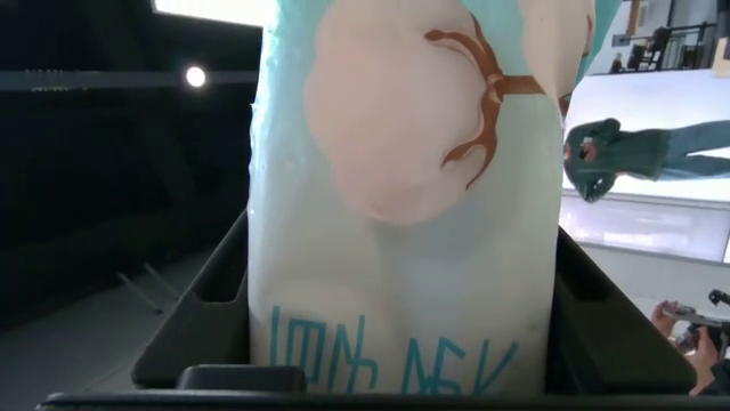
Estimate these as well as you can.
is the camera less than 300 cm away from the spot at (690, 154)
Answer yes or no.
Yes

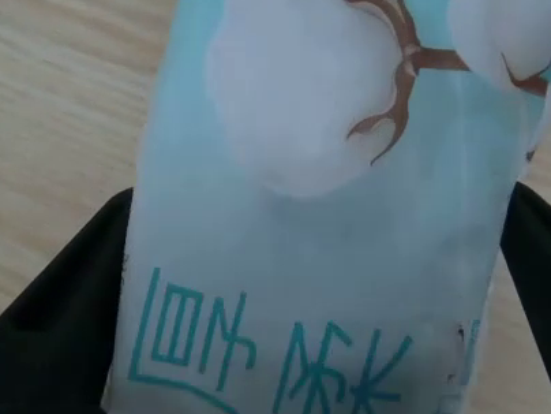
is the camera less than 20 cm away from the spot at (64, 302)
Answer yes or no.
Yes

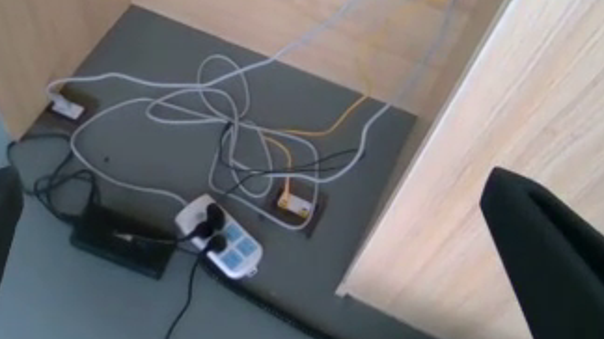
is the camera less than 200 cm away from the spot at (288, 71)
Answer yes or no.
Yes

